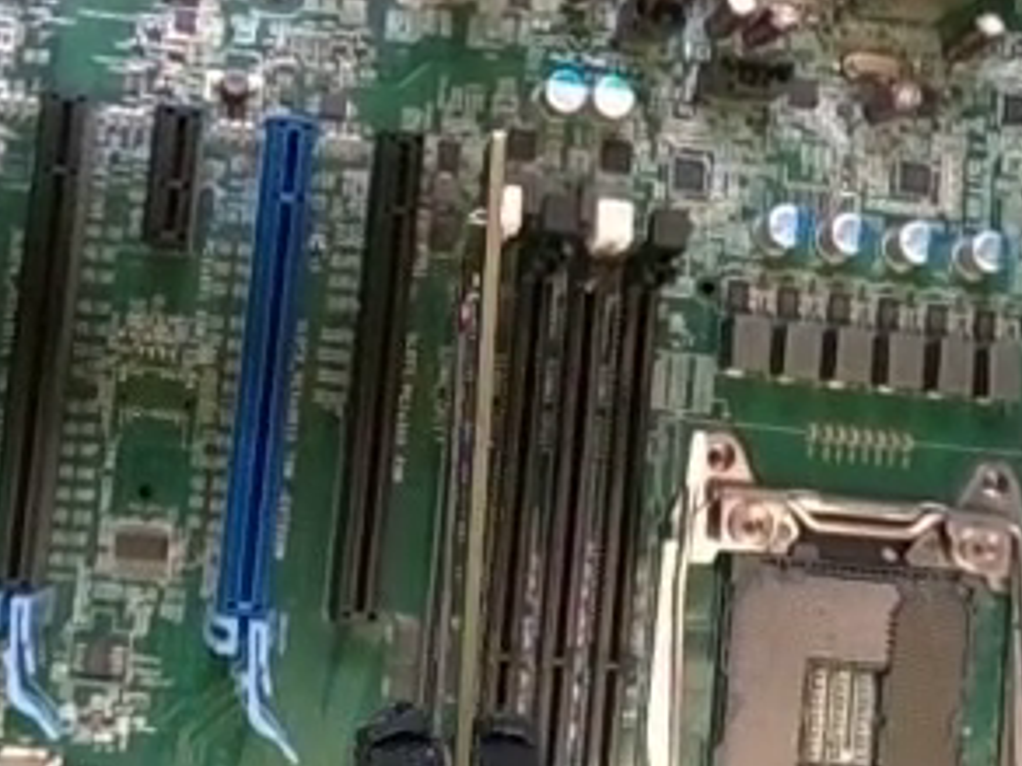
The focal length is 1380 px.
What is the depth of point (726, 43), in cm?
26.9
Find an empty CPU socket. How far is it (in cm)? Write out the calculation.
Position in the image: (845, 701)
Edge pixels: (725, 709), (959, 724)
Apparent span = √((959 - 725)² + (724 - 709)²) = 234 px
Real span ≈ 4.6 cm
Depth = focal length × real span / apparent span = 1380 × 4.6 / 234 = 27.1 cm
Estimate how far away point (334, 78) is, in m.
0.262
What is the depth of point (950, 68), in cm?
27.4
